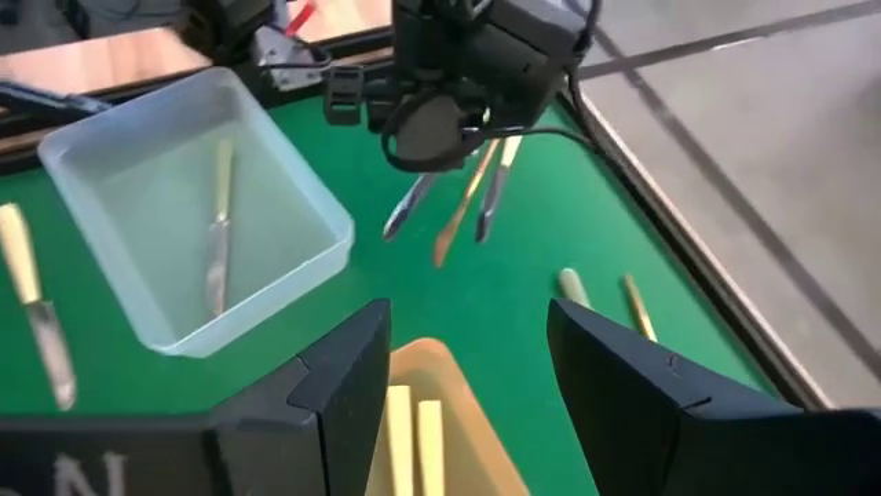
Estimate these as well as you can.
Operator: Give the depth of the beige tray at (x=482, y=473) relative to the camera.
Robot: Estimated at 14.3 in.
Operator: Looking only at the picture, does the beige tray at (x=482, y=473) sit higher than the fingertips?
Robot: No.
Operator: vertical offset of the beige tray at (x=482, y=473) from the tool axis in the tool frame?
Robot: You'd move 9.6 in down.
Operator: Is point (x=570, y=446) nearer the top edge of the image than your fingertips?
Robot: No.
